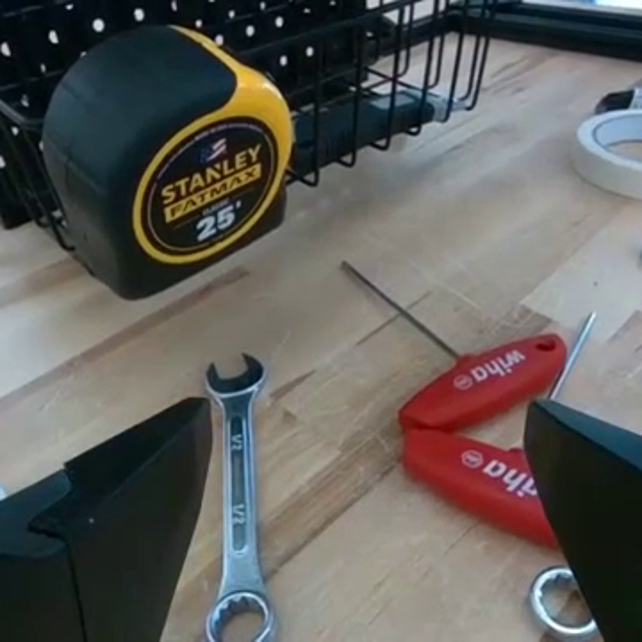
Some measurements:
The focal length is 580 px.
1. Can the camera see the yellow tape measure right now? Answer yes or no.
Yes
